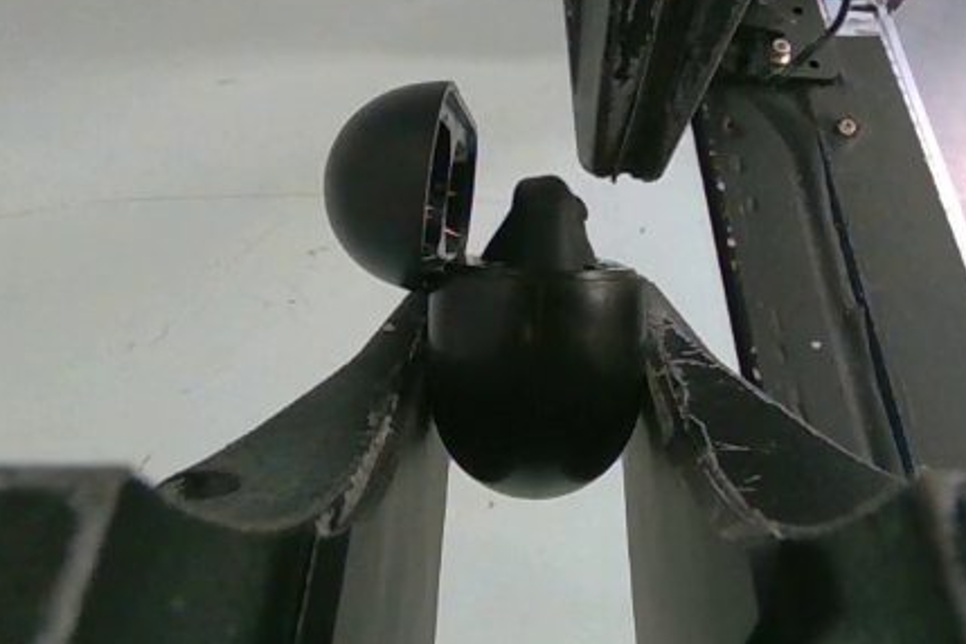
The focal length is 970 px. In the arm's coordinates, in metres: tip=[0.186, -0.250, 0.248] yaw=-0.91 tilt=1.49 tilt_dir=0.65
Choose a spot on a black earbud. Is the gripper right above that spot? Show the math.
Black earbud: pixel (541, 226)
Where the gripper would land: (457, 631)
Error right in the picture ≈ -0.005 m (measured in the arm's xy plane; from this camera angle, the point appears right of the landing spot)
Error up in the picture ≈ -0.009 m (measured in the arm's xy plane; from this camera angle, the point appears above the landing spot)
Picture right, in the arm's axes = (cos(yaw), sin(yaw)) = (cos(-0.91), sin(-0.91)) = (0.614, -0.790)
Picture up, in the arm's axes = (-sin(yaw), cos(yaw)) = (0.790, 0.614)
Move = error right × picture right + error up × picture up = -0.005 × (0.614, -0.790) + (-0.009) × (0.790, 0.614) = (-0.010, -0.002) m
New position = tip + move = (0.186, -0.250) + (-0.010, -0.002) = (0.176, -0.252) m
Length of the move = √((-0.010)² + (-0.002)²) = 0.010 m
Lined up (within 0.02 m)? 0.010 < 0.02, so yes
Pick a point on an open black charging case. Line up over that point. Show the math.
Open black charging case: pixel (534, 435)
Where the gripper would land: (457, 631)
Error right in the picture ≈ -0.005 m (measured in the arm's xy plane; from this camera angle, the point appears right of the landing spot)
Error up in the picture ≈ -0.032 m (measured in the arm's xy plane; from this camera angle, the point appears above the landing spot)
Picture right, in the arm's axes = (cos(yaw), sin(yaw)) = (cos(-0.91), sin(-0.91)) = (0.614, -0.790)
Picture up, in the arm's axes = (-sin(yaw), cos(yaw)) = (0.790, 0.614)
Move = error right × picture right + error up × picture up = -0.005 × (0.614, -0.790) + (-0.032) × (0.790, 0.614) = (-0.028, -0.016) m
New position = tip + move = (0.186, -0.250) + (-0.028, -0.016) = (0.158, -0.266) m
Length of the move = √((-0.028)² + (-0.016)²) = 0.032 m
Lined up before moving (within 0.02 m)? 0.032 ≥ 0.02, so no
